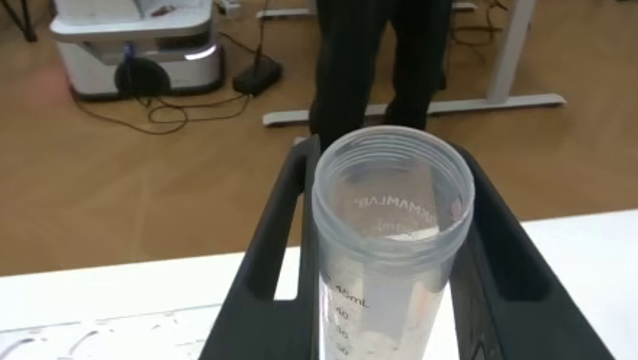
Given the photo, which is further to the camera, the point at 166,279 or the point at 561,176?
the point at 561,176

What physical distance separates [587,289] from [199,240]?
1.11 meters

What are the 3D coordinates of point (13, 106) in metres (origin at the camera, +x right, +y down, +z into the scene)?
(-1.179, -0.284, 1.846)

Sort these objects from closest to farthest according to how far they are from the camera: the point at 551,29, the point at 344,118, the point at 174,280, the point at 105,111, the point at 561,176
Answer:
the point at 174,280 < the point at 344,118 < the point at 561,176 < the point at 105,111 < the point at 551,29

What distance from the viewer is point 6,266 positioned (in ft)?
4.18

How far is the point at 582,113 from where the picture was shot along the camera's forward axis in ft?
5.78

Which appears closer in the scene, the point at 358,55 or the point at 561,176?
the point at 358,55

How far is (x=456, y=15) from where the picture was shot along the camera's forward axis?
8.032 ft

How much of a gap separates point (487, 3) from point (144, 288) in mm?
2677

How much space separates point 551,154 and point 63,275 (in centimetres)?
157.8

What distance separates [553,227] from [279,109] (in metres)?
1.48

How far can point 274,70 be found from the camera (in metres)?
1.93

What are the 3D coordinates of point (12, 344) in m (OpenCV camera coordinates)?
(-0.165, 0.089, 0.259)

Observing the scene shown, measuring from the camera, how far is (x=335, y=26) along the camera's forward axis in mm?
1097

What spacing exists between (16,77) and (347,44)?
1.62m

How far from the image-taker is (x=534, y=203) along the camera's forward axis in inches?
55.32

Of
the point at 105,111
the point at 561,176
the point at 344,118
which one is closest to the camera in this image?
the point at 344,118

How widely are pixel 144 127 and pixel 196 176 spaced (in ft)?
1.19

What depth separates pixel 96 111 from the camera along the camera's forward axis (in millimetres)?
1812

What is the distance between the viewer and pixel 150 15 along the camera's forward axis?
69.62 inches

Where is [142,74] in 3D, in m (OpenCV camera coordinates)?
(-0.662, -0.397, 1.787)

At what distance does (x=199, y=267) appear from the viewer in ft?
1.24
